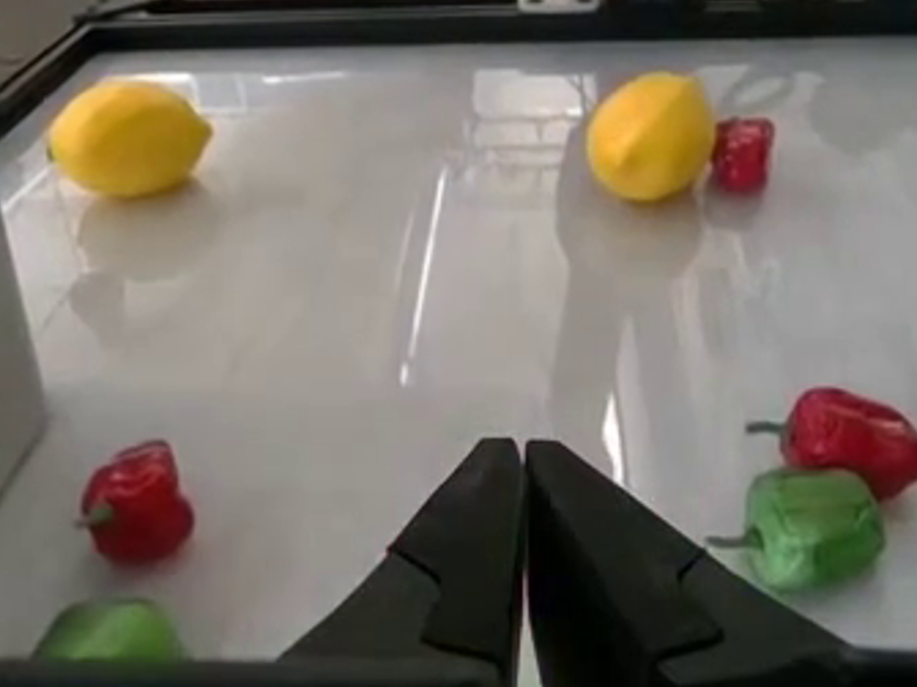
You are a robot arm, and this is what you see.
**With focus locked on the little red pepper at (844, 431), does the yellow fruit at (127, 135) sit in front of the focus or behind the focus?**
Behind the focus.

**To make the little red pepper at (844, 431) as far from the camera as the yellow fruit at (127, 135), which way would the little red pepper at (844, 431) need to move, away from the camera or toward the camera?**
Away from the camera.

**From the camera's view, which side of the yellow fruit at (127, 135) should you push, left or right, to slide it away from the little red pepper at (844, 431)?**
Right.

